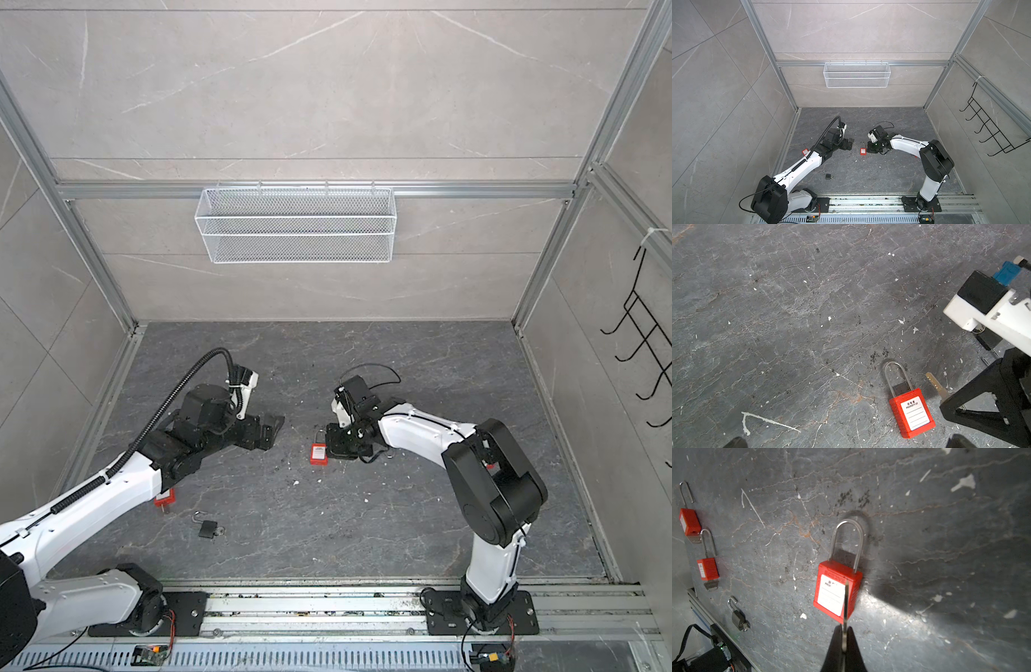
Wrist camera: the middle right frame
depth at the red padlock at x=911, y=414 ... 24.8 cm.
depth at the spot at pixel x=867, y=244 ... 36.9 cm.
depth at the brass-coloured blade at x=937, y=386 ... 28.6 cm.
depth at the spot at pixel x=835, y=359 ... 27.6 cm.
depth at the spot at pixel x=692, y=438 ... 21.4 cm.
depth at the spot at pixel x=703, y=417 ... 22.3 cm.
